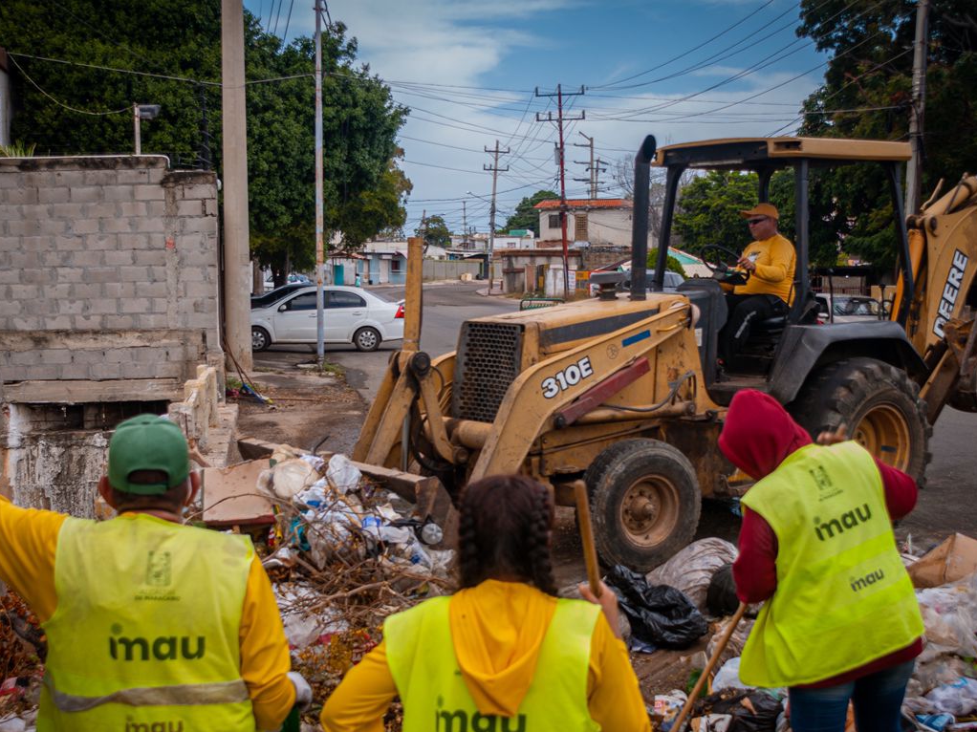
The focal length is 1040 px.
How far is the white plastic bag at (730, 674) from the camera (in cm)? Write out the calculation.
Edges: (710, 686), (746, 686)
Physical size ≈ 15.9 cm
Apparent size = 746 - 710 = 36 px
Distance = focal length * physical size / apparent size = 1040 * 15.9 / 36 = 459.3 cm
